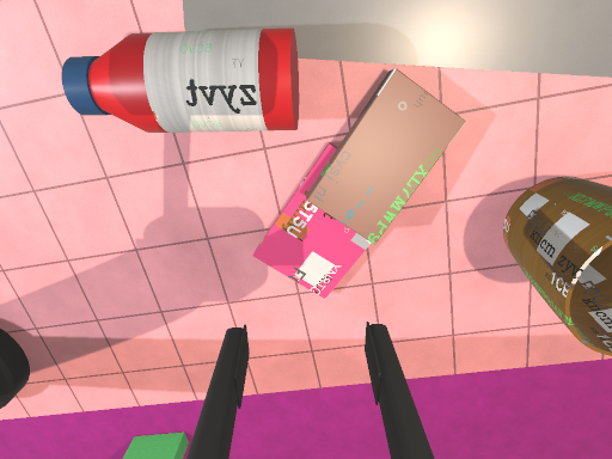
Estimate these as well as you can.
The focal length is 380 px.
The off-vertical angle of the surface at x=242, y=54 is 58°.
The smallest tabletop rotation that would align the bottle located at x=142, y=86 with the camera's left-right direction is 2°.
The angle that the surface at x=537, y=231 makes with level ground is 86°.
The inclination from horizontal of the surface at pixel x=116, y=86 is 26°.
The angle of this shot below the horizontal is 66°.
